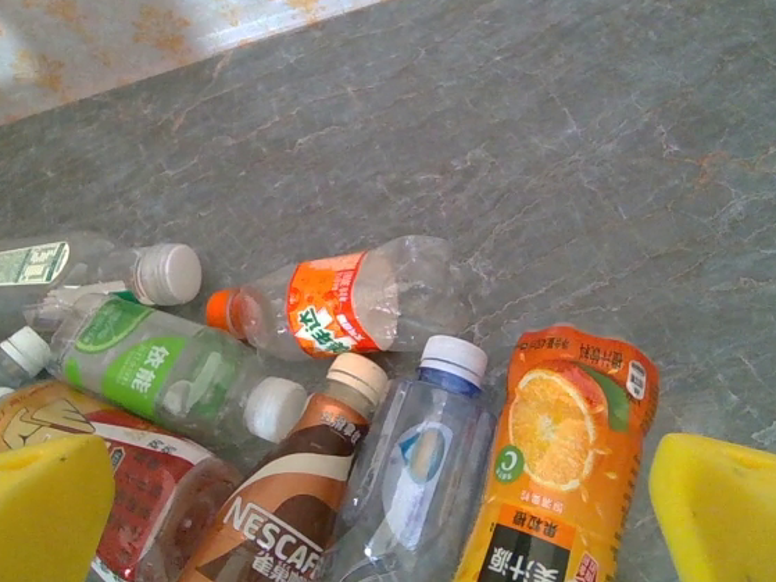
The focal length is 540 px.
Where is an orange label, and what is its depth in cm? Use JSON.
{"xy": [325, 325], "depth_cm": 28.3}
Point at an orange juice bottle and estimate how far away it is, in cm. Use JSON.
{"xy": [582, 392], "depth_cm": 21.9}
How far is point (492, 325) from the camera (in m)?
0.31
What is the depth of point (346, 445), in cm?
26.6
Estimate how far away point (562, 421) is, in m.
0.22
